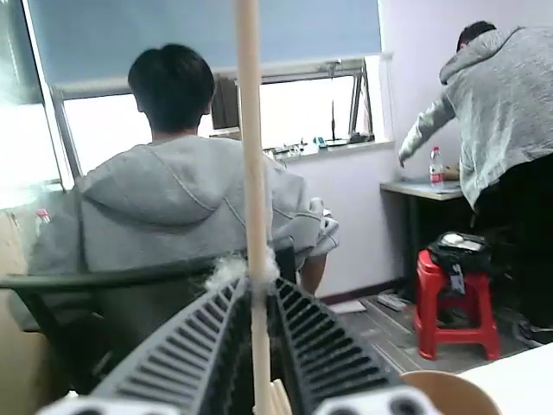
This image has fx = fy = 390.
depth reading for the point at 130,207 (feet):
2.4
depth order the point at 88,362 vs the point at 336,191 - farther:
point at 336,191
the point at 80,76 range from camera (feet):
5.8
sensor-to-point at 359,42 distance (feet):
7.0
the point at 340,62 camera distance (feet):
7.2
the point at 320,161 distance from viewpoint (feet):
7.2
